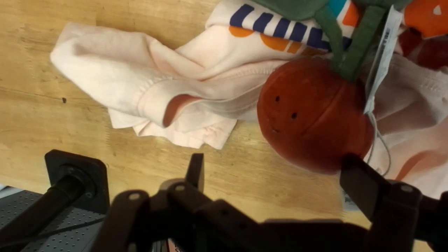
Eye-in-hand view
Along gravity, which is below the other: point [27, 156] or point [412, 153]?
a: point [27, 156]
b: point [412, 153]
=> a
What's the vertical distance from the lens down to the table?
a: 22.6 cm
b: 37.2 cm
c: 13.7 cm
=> a
